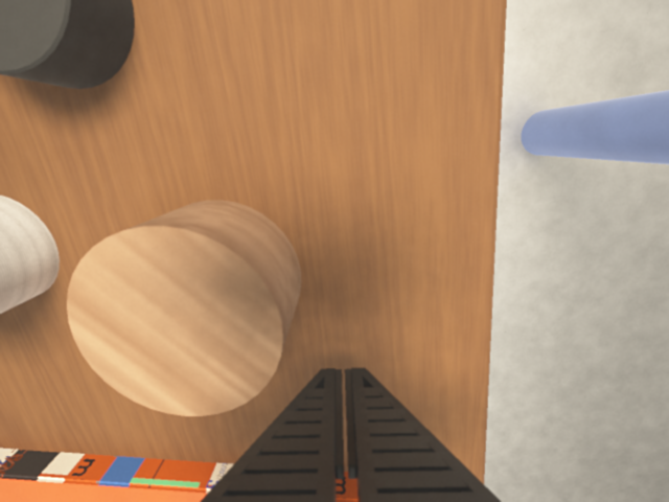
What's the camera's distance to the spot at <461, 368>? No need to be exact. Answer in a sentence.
The distance from the camera to the spot at <461, 368> is 116 millimetres.
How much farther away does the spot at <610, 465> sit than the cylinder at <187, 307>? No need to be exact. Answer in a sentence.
How much farther the spot at <610, 465> is than the cylinder at <187, 307> from the camera: 891 millimetres.
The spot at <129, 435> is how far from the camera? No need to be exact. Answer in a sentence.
The distance between the lens and the spot at <129, 435> is 133 millimetres.
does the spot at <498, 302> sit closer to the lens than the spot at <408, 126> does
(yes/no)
no
